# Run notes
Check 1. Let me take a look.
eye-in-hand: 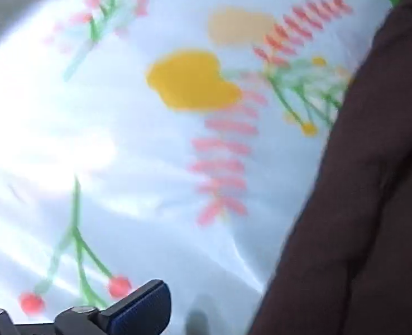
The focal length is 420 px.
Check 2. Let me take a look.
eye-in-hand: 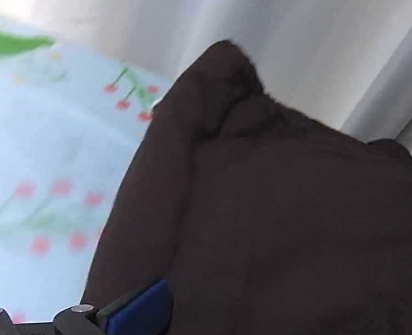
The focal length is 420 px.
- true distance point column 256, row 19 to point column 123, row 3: 15.7 centimeters
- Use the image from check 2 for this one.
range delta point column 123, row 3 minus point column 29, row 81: 11.5 centimeters
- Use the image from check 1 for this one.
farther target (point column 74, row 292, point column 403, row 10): point column 403, row 10
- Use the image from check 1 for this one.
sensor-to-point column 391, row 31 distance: 26.7 centimeters
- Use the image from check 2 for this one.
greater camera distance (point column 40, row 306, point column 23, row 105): point column 23, row 105
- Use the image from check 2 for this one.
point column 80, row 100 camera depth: 34.6 centimeters
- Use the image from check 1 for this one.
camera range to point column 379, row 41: 25.9 centimeters
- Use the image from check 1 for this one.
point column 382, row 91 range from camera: 23.1 centimeters
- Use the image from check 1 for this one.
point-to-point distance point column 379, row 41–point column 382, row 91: 5.1 centimeters
